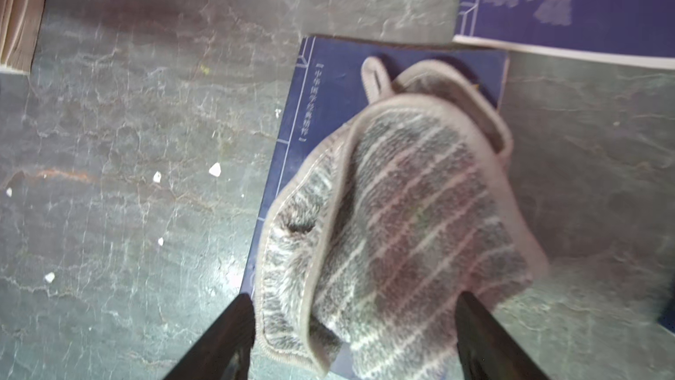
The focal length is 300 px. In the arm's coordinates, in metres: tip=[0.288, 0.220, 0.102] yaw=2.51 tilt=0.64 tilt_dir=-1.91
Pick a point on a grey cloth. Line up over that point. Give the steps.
Grey cloth: at (392, 227)
Going straight down, the gripper lands at: (373, 280)
Offset right in the image ≈ 0.008 m
Offset up in the image ≈ 0.022 m
Image right, in the arm's axes = (cos(yaw), sin(yaw)) = (cos(2.51), sin(2.51)) = (-0.807, 0.590)
Image up, in the arm's axes = (-sin(yaw), cos(yaw)) = (-0.590, -0.807)
Move = offset right · image right + offset up · image up = 0.008 · (-0.807, 0.590) + 0.022 · (-0.590, -0.807) = (-0.019, -0.013) m
New position = tip + move = (0.288, 0.220) + (-0.019, -0.013) = (0.269, 0.207) m
Length of the move = √((-0.019)² + (-0.013)²) = 0.023 m
Already lined up (within 0.02 m)? 0.023 ≥ 0.02, so no
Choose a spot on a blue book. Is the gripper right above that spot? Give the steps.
Blue book: at (329, 91)
Going straight down, the gripper lands at: (373, 280)
Offset right in the image ≈ -0.034 m
Offset up in the image ≈ 0.098 m
Image right, in the arm's axes = (cos(yaw), sin(yaw)) = (cos(2.51), sin(2.51)) = (-0.807, 0.590)
Image up, in the arm's axes = (-sin(yaw), cos(yaw)) = (-0.590, -0.807)
Move = offset right · image right + offset up · image up = -0.034 · (-0.807, 0.590) + 0.098 · (-0.590, -0.807) = (-0.030, -0.099) m
New position = tip + move = (0.288, 0.220) + (-0.030, -0.099) = (0.258, 0.121) m
Length of the move = √((-0.030)² + (-0.099)²) = 0.103 m
Lined up (within 0.02 m)? 0.103 ≥ 0.02, so no
